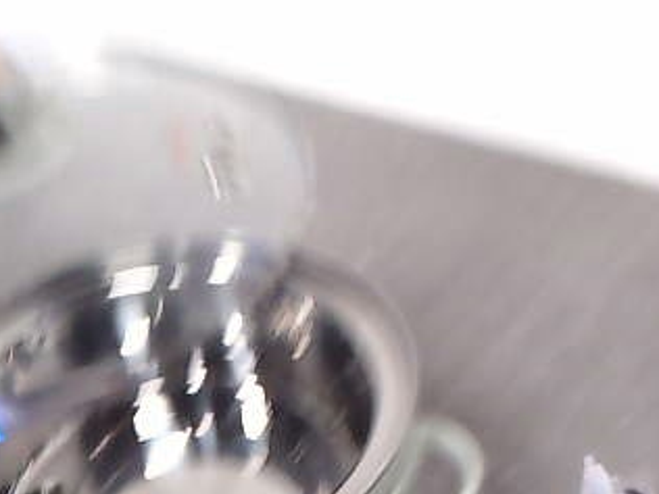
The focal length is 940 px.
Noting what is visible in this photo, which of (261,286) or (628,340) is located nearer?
(261,286)

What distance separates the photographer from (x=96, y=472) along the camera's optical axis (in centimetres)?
49.7

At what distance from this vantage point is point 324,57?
37.39 inches

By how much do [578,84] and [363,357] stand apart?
452 mm

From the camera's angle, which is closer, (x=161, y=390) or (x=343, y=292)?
(x=343, y=292)

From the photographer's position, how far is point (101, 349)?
1.652ft

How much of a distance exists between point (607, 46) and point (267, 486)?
1.557 ft

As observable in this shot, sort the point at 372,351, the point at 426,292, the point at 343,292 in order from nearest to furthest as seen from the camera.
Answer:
the point at 372,351
the point at 343,292
the point at 426,292

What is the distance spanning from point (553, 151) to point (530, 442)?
0.35 m

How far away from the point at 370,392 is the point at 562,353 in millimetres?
246

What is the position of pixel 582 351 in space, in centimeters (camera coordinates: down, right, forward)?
(7.1, 17.3, 63.9)

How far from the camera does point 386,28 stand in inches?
35.13

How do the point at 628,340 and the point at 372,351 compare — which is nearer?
the point at 372,351

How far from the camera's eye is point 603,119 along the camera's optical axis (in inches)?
32.07

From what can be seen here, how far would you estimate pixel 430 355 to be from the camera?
643 millimetres

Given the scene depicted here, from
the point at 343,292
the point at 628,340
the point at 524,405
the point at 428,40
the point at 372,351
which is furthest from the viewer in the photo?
the point at 428,40

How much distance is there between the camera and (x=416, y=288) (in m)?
0.70

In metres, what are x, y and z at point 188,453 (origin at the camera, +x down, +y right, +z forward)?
(0.118, -0.080, 0.528)

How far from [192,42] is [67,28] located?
19.2cm

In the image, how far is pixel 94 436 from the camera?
50.0 centimetres

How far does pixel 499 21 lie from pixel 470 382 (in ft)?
1.15

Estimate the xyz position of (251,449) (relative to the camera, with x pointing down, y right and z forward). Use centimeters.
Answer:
(11.4, -4.4, 52.0)

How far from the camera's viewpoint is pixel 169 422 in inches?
20.43
